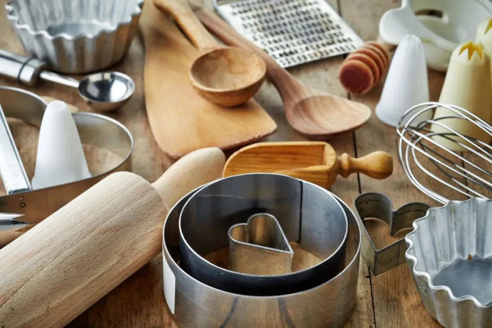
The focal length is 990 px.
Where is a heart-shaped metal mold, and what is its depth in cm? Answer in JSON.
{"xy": [259, 247], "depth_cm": 54.7}
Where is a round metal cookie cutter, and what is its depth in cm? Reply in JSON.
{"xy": [276, 201], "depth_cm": 59.2}
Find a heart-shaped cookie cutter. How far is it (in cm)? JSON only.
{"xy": [395, 224], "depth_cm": 61.8}
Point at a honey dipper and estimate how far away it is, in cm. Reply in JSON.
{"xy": [365, 67], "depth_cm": 72.1}
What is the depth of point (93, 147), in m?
0.683
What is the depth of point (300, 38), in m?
0.797
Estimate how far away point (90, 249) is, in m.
0.538
